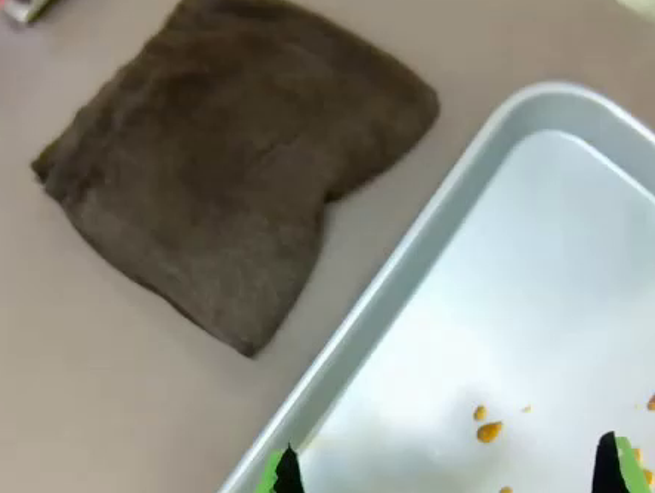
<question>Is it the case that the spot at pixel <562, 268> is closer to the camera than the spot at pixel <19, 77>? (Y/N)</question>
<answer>Y</answer>
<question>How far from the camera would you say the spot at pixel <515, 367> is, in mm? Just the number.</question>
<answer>237</answer>
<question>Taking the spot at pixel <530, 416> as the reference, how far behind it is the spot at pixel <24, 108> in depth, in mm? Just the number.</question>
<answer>57</answer>
